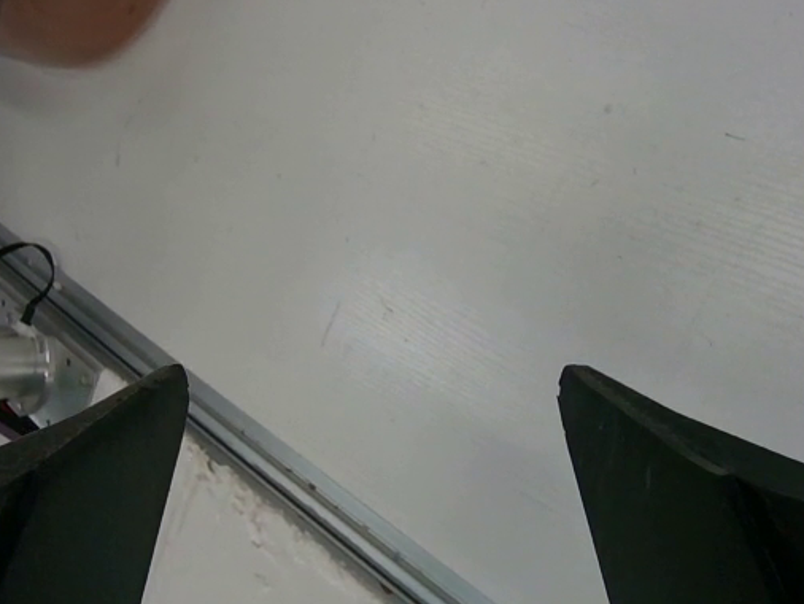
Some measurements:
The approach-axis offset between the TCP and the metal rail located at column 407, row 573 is 3.6 cm.
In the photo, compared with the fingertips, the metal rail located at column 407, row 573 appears lower.
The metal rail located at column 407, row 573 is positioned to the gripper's right.
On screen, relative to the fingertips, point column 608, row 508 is lower.
